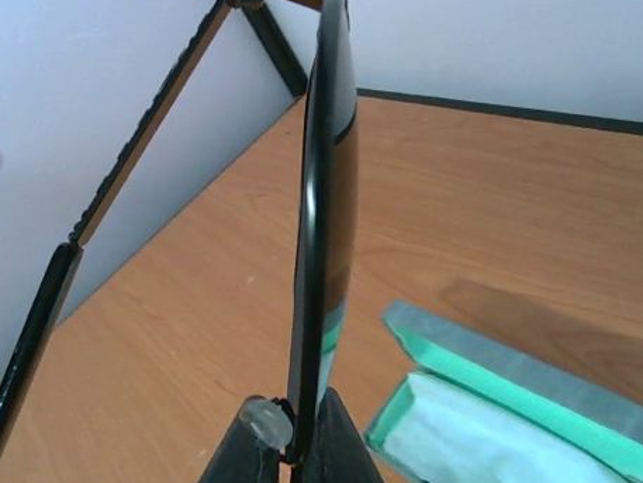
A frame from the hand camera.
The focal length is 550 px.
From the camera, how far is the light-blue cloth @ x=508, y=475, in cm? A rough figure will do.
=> 33 centimetres.
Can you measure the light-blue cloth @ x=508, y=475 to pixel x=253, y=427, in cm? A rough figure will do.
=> 30 centimetres.
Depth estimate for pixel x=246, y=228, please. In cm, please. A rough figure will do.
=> 64 centimetres.
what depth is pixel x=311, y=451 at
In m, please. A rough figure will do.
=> 0.07 metres.
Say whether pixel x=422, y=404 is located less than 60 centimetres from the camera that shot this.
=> Yes.
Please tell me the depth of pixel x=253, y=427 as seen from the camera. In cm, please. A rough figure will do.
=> 8 centimetres.
